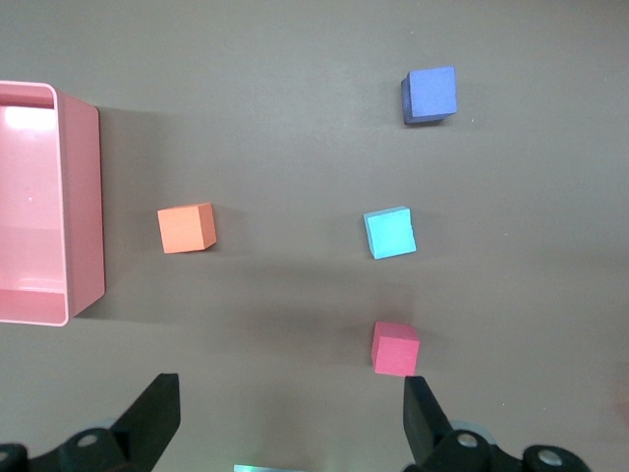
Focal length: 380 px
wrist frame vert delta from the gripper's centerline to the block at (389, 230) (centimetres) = up 4
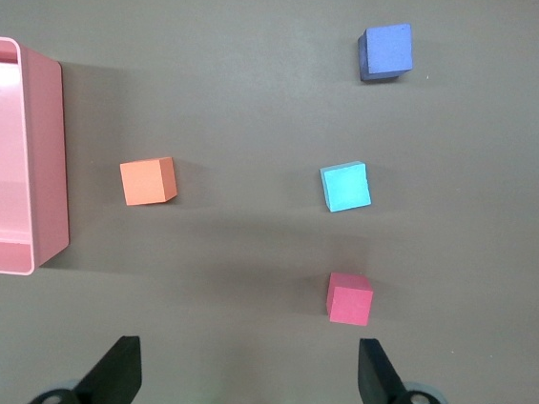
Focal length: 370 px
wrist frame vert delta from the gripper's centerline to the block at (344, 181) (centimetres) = up 7
